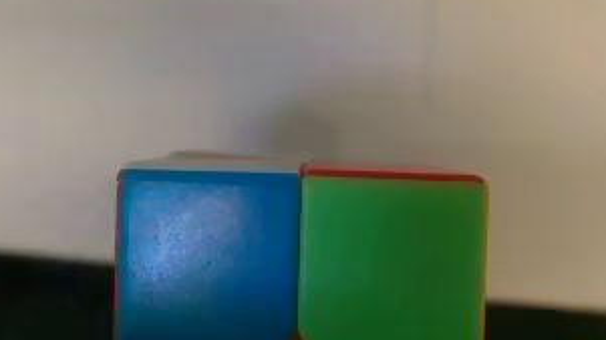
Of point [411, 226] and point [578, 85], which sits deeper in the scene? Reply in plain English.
It would be point [578, 85].
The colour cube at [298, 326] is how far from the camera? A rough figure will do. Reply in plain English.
Maybe 8 cm.
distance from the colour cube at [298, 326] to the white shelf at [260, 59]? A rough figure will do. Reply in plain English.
About 15 cm.
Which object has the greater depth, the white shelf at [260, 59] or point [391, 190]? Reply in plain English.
Probably the white shelf at [260, 59].
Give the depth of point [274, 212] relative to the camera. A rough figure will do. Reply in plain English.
I'd say 8 cm.
